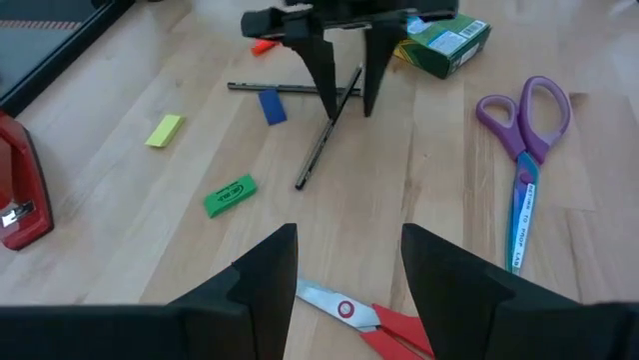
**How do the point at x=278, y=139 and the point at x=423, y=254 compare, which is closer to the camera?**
the point at x=423, y=254

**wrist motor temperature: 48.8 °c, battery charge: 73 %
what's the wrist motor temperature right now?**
the wrist motor is at 48.8 °c.

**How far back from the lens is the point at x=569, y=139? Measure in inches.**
10.9 in

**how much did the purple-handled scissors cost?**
can't tell from the photo

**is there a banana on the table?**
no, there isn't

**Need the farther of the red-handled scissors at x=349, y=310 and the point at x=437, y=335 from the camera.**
the red-handled scissors at x=349, y=310

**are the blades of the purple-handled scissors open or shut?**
shut

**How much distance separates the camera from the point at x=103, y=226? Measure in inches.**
11.5 in

